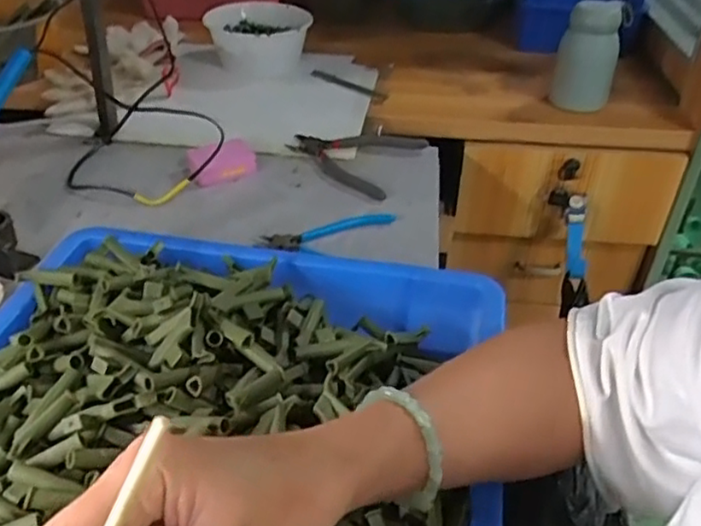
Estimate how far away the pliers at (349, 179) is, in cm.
86.4
